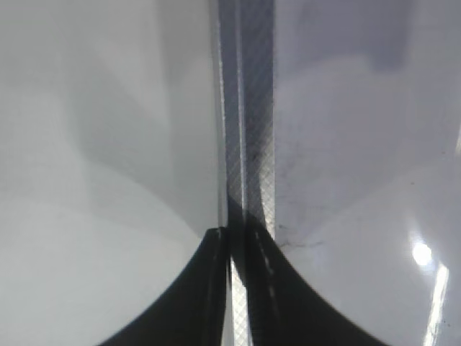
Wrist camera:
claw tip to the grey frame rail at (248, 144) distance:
38 mm
